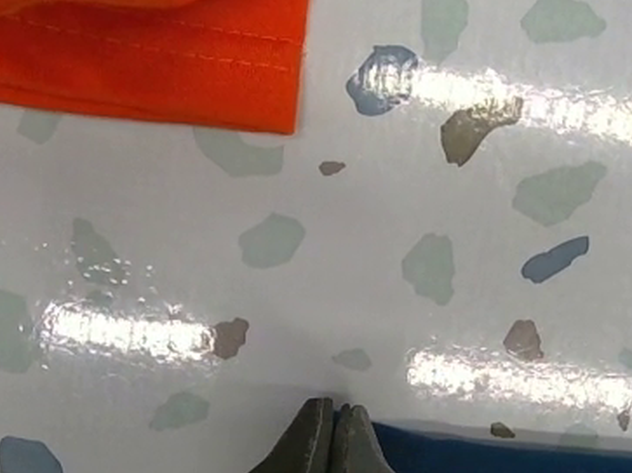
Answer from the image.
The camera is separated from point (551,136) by 6 inches.
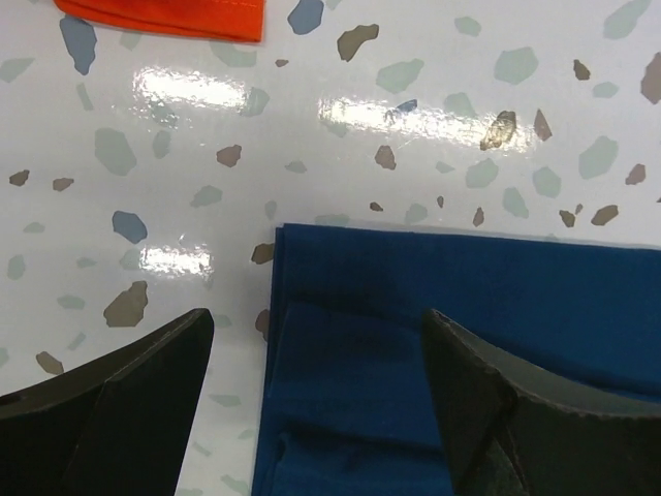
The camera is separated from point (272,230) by 7 inches.
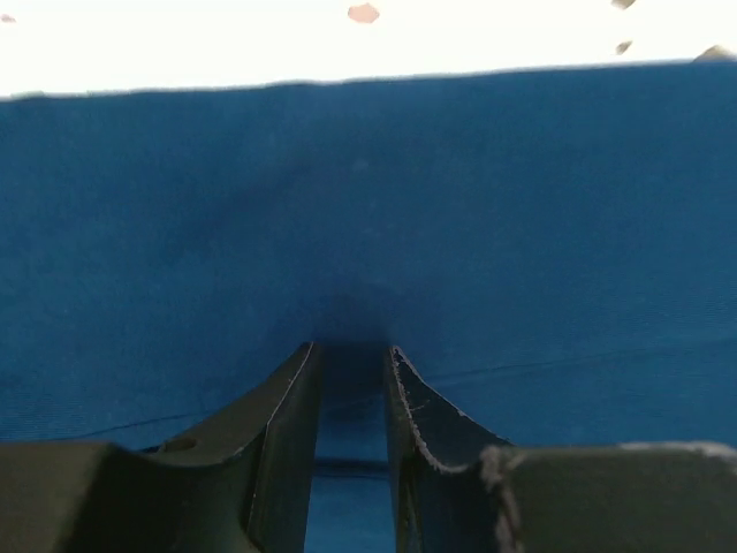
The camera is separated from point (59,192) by 5 inches.
